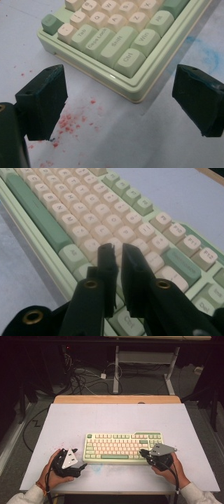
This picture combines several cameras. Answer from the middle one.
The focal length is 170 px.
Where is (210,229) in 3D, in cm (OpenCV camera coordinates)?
(14.7, -3.4, 25.8)

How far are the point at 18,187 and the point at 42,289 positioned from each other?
114mm

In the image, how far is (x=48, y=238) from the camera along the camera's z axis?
154mm

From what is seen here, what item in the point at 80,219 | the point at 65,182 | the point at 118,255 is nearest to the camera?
the point at 118,255

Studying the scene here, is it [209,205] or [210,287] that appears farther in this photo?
[209,205]

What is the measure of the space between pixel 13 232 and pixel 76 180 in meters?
0.10

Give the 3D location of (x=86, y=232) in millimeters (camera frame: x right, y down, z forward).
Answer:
(-24, -18, 160)

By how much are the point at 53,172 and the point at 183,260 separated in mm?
184

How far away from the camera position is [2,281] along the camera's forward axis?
0.471 ft

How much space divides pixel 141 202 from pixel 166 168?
0.21 meters

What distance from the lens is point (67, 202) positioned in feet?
0.59

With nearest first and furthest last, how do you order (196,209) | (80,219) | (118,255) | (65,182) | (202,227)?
1. (118,255)
2. (80,219)
3. (65,182)
4. (202,227)
5. (196,209)

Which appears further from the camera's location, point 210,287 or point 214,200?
point 214,200

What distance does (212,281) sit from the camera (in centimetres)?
16.0

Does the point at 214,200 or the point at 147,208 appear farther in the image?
the point at 214,200

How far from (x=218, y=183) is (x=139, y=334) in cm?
36.6

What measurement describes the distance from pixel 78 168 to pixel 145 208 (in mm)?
103

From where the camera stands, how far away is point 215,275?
164 mm

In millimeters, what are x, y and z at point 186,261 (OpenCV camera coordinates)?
(67, 9, 158)

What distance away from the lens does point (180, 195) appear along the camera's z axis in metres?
0.30

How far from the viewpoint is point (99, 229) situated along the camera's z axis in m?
0.17

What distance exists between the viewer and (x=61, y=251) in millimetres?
145

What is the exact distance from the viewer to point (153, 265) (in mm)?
152
